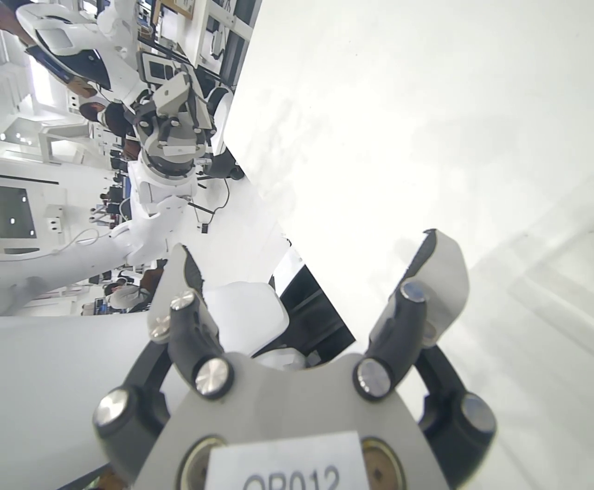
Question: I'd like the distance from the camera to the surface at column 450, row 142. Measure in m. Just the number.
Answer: 0.196

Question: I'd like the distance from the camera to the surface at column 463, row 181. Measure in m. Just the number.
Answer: 0.188

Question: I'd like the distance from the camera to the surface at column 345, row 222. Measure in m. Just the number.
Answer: 0.287

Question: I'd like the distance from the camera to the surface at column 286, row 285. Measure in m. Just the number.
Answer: 0.800

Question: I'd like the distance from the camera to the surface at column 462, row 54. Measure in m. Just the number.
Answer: 0.189

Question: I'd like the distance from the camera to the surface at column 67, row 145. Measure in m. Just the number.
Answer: 3.243

